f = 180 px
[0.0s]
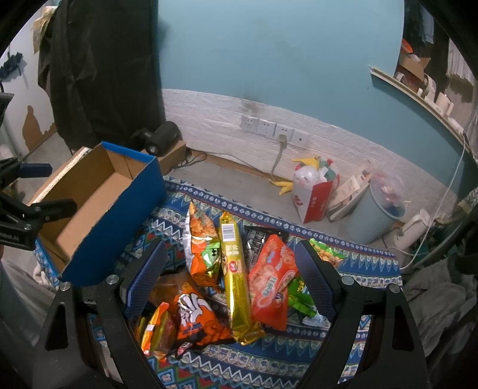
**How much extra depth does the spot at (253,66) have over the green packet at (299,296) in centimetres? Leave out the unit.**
37.5

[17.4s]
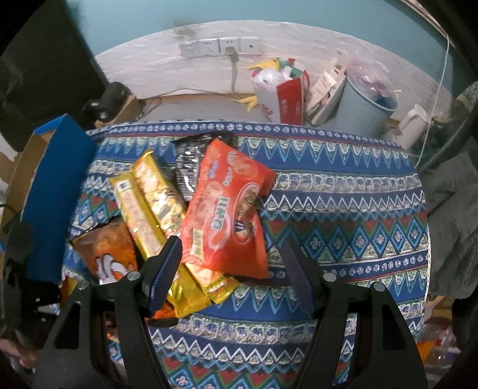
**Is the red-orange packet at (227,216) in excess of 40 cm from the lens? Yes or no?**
no

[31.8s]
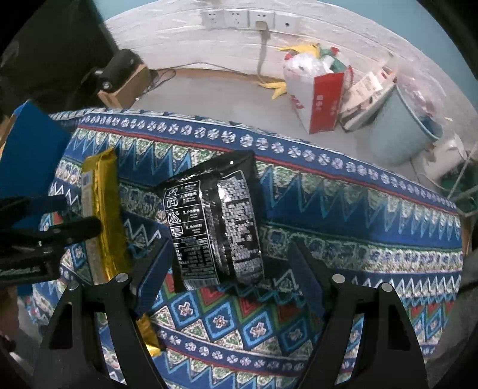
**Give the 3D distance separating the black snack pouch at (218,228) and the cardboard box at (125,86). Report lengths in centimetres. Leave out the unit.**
84.2

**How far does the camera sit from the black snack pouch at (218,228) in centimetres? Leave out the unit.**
13.2

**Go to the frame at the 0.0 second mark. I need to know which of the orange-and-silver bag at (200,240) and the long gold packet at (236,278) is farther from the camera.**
orange-and-silver bag

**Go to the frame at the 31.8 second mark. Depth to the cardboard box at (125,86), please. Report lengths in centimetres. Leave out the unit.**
62.5

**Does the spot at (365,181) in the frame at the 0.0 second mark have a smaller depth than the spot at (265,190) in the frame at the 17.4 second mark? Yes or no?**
no

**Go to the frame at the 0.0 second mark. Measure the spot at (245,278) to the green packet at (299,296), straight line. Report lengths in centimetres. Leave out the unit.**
11.2

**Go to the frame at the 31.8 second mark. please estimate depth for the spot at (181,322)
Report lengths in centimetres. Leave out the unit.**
14.0

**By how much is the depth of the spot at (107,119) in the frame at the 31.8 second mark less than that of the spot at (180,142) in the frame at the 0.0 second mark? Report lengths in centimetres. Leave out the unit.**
87.4

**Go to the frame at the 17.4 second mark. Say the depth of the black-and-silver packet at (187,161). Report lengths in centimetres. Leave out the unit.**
23.8

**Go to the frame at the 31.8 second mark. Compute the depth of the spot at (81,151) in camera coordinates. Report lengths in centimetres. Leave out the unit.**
17.9

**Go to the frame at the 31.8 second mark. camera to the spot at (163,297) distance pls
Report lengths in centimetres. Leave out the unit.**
14.7

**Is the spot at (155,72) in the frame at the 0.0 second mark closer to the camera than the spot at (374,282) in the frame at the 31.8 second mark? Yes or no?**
no

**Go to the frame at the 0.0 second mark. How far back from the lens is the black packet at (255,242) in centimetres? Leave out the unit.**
33.5

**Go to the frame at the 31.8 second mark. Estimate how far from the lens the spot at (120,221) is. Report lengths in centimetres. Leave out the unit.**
16.1

